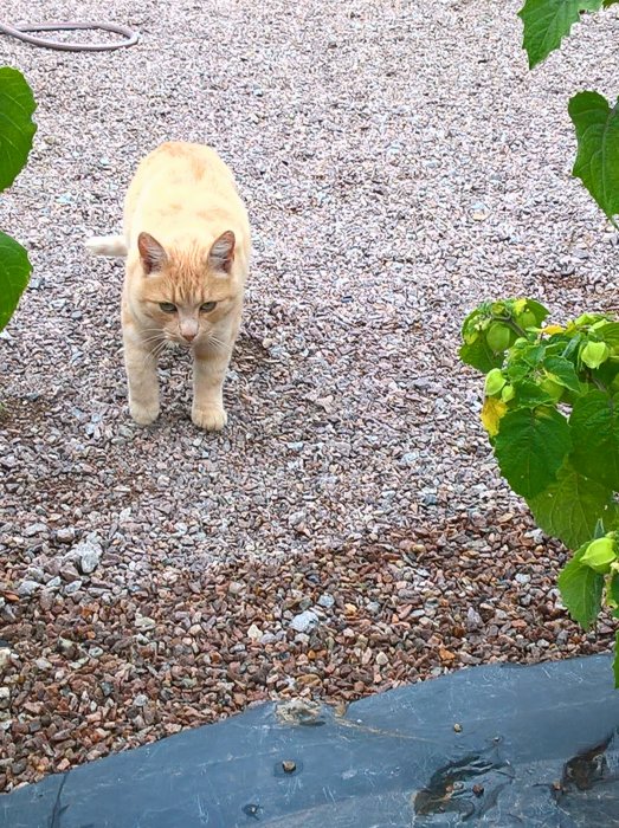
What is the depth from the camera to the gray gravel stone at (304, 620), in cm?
261.1
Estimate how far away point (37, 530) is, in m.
2.881
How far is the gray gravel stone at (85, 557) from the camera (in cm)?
279.3
